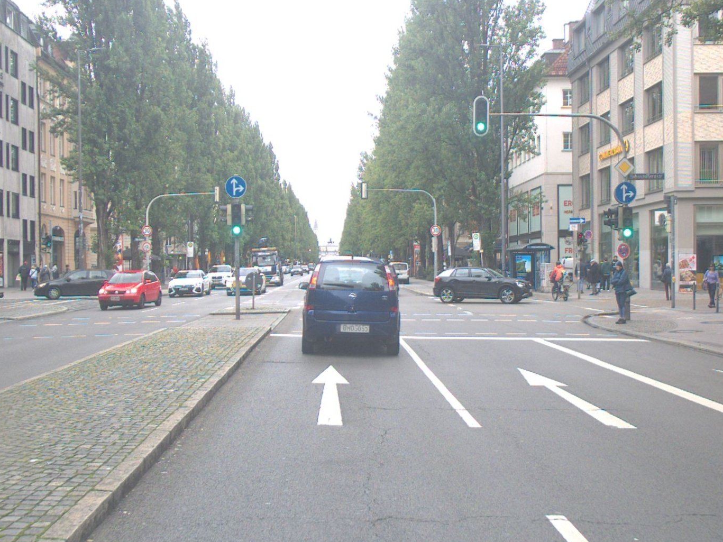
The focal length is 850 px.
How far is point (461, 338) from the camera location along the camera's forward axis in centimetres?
1804

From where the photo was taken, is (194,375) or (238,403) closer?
(238,403)

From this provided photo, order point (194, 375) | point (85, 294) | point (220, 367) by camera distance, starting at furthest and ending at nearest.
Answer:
1. point (85, 294)
2. point (220, 367)
3. point (194, 375)

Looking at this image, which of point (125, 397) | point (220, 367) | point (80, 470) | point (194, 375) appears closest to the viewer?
point (80, 470)

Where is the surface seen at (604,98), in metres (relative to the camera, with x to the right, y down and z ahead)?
(15.73, -10.66, 55.39)

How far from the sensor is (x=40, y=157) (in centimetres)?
6790

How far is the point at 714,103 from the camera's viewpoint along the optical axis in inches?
1958

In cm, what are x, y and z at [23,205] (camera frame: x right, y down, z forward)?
(-2540, -467, 6379)

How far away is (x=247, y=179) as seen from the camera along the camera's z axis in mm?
23877

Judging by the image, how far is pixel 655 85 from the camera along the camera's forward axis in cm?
4720

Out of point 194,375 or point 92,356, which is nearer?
point 194,375

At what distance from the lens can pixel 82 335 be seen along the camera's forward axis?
63.8 feet

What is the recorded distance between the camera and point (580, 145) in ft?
201

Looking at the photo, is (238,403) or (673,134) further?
(673,134)

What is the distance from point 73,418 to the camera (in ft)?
25.1

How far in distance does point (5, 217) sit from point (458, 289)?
38036 millimetres

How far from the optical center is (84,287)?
42002 mm

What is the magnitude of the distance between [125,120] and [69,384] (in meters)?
53.8

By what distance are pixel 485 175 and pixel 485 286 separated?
22293mm

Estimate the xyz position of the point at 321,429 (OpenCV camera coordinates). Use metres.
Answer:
(-0.38, 1.40, 7.97)

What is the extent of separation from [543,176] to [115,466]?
6804 centimetres

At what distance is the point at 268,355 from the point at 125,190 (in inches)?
1890

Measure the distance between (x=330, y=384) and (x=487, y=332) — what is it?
9.16 meters
